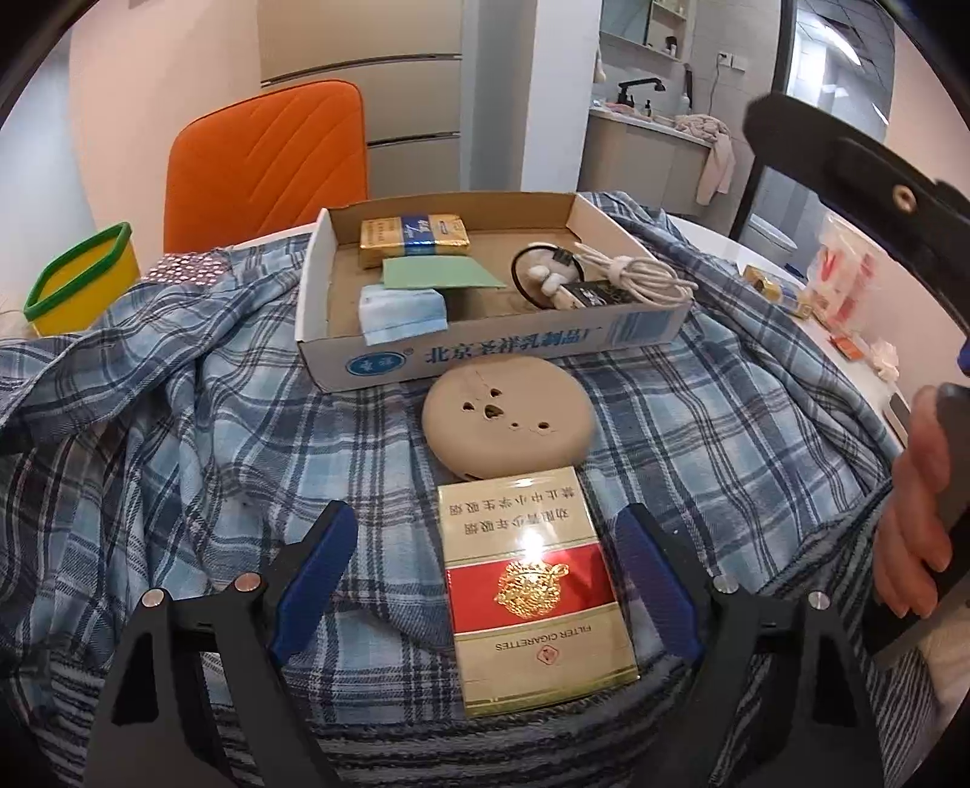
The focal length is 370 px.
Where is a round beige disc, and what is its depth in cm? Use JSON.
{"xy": [508, 411], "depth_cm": 17.1}
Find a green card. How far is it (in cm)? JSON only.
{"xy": [442, 272], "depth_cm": 22.8}
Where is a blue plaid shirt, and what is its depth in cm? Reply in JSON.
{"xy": [181, 424], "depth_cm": 14.7}
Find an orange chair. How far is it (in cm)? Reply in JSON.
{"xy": [267, 163], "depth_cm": 35.0}
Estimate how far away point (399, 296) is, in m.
0.176
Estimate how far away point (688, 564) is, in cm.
7.2
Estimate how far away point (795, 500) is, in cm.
15.6
